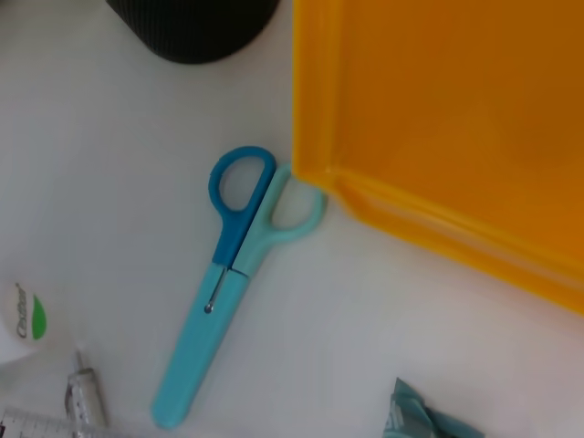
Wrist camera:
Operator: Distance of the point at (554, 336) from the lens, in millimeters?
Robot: About 200 mm from the camera.
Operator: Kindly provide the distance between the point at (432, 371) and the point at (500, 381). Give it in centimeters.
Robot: Roughly 2.4 cm.
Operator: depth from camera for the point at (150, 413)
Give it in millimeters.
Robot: Estimated at 230 mm.
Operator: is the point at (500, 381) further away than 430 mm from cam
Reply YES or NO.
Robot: NO.
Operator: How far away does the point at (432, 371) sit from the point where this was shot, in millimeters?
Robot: Around 207 mm.
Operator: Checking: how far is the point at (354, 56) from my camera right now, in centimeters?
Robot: It's about 15.6 cm away.
